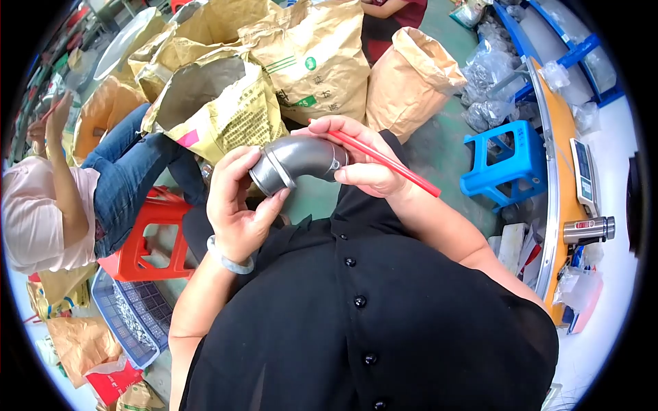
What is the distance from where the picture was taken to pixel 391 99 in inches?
26.49

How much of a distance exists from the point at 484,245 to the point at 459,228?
7.2cm

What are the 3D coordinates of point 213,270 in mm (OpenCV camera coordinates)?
(-130, 77, 220)

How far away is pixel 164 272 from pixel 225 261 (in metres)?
0.796

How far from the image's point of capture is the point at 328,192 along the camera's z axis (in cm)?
98.2

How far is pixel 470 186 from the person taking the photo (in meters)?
0.960

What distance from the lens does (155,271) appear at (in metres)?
0.700

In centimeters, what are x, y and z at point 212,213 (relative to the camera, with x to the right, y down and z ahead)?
(-10.5, 0.8, 18.4)

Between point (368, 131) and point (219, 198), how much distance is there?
169 millimetres

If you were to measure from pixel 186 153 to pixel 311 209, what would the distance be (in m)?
0.577

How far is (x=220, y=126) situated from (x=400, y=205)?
0.434 meters

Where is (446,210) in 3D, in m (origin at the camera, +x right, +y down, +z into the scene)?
(0.176, 0.007, 0.261)

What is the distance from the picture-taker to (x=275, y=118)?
583 mm

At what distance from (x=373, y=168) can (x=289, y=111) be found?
64.0 centimetres

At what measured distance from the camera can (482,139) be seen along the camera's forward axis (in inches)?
33.62

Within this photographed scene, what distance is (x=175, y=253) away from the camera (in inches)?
27.38

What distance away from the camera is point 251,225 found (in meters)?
0.204

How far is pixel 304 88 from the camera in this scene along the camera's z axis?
614 millimetres
